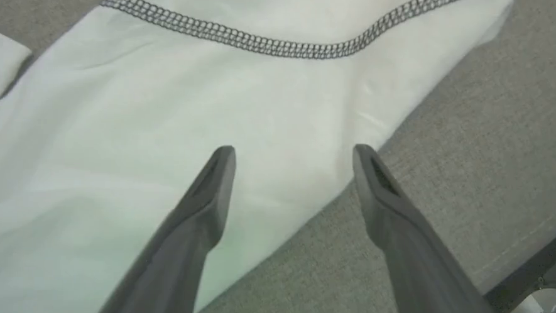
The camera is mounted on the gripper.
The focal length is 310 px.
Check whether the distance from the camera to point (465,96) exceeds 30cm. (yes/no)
no
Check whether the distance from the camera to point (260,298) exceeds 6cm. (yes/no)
yes
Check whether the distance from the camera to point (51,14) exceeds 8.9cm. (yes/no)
yes
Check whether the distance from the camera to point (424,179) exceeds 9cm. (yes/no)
yes
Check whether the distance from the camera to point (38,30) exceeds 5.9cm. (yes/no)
yes
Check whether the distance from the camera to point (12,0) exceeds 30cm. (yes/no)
no
